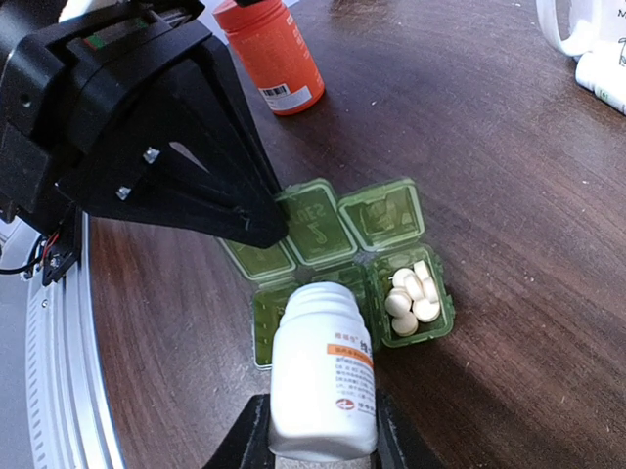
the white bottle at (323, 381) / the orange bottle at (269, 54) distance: 22.4 cm
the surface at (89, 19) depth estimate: 6.1 cm
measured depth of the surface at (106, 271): 25.4 cm
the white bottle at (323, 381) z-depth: 8.0 cm
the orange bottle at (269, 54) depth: 22.0 cm
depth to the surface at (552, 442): 9.1 cm
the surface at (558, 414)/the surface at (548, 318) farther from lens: the surface at (548, 318)
